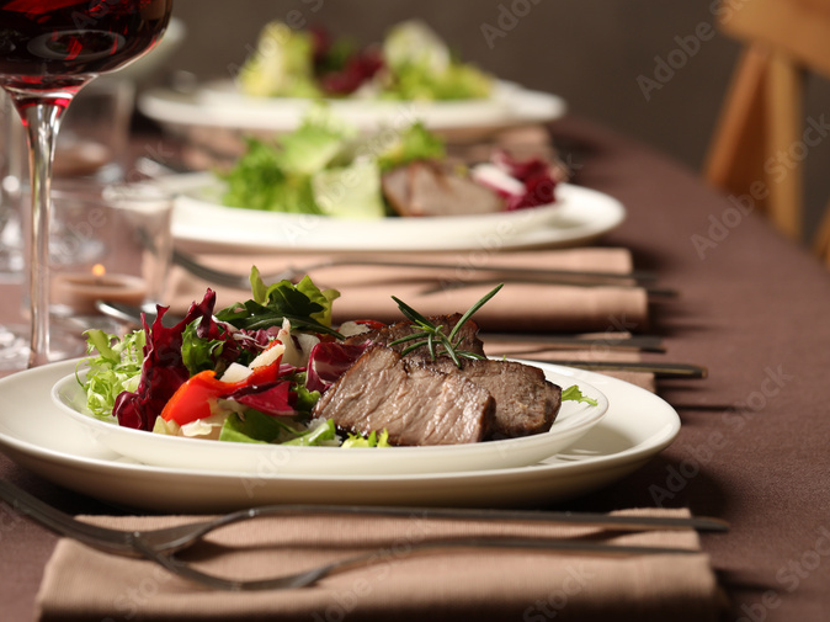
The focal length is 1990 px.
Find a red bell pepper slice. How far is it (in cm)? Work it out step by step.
Pixel: (209, 391)
Endpoints: (160, 414), (280, 363)
Span in pixels = sqrt((280 - 160)^2 + (414 - 363)^2) = 130 px
Physical span ≈ 4.4 cm
Distance = focal length * physical span / span in pixels = 1990 * 4.4 / 130 = 67.4 cm
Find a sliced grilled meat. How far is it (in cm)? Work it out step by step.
Pixel: (406, 402)
Endpoints: (326, 391), (491, 415)
Span in pixels = sqrt((491 - 326)^2 + (415 - 391)^2) = 167 px
Physical span ≈ 5.6 cm
Distance = focal length * physical span / span in pixels = 1990 * 5.6 / 167 = 66.7 cm
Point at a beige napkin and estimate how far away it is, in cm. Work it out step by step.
Pixel: (457, 299)
Endpoints: (176, 277), (645, 296)
Span in pixels = sqrt((645 - 176)^2 + (296 - 277)^2) = 469 px
Physical span ≈ 21.7 cm
Distance = focal length * physical span / span in pixels = 1990 * 21.7 / 469 = 92.1 cm
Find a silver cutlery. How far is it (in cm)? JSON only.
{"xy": [191, 532], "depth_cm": 61.1}
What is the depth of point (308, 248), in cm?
103.2
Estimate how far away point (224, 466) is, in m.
0.643
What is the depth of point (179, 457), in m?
0.646
